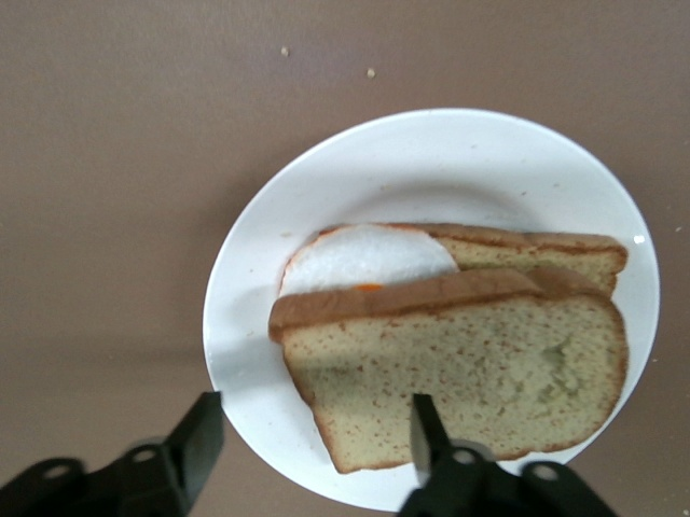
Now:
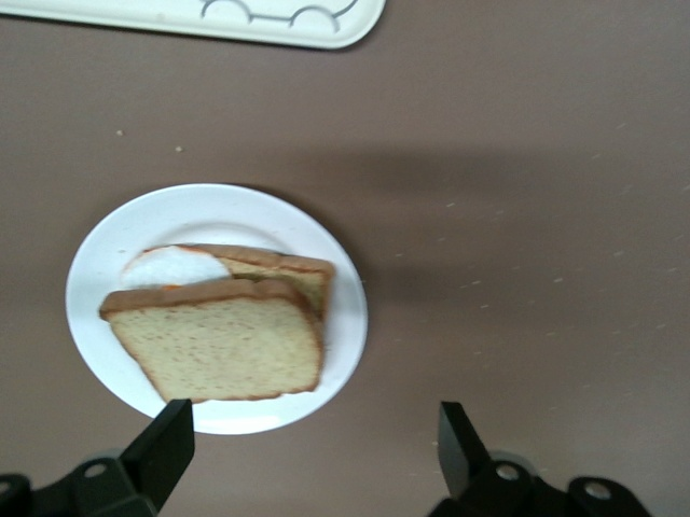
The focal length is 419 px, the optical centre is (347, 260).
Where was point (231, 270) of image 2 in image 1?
[455, 258]
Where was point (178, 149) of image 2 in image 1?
[370, 72]
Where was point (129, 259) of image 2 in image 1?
[296, 246]
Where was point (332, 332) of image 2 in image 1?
hidden
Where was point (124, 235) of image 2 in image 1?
[296, 206]
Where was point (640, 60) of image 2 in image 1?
out of view
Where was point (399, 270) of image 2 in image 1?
[677, 254]
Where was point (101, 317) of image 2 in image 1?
[272, 337]
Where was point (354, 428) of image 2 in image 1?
hidden
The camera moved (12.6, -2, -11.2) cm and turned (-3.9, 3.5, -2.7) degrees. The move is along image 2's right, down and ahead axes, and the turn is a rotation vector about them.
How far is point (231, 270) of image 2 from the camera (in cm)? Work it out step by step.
In image 1: (455, 258)
Lens distortion: small
Without the rotation = (455, 258) rotated by (3.9, -3.5, 2.7) degrees = (429, 234)
Parallax in x = 429 - 231 = 198 px
Pixels from centre = 429 - 347 = 82 px
Depth = (focal length × move right - pixels from centre × move ahead) / parallax = (419 × 12.6 - 82 × (-11.2)) / 198 = (5279.4 - (-918.4)) / 198 = 6197.8 / 198 = 31.3 cm
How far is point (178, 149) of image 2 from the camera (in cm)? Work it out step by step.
In image 1: (370, 72)
Lens distortion: small
Without the rotation = (370, 72) rotated by (3.9, -3.5, 2.7) degrees = (355, 38)
Parallax in x = 355 - 178 = 177 px
Pixels from centre = 355 - 347 = 8 px
Depth = (focal length × move right - pixels from centre × move ahead) / parallax = (419 × 12.6 - 8 × (-11.2)) / 177 = (5279.4 - (-89.6)) / 177 = 5369 / 177 = 30.3 cm
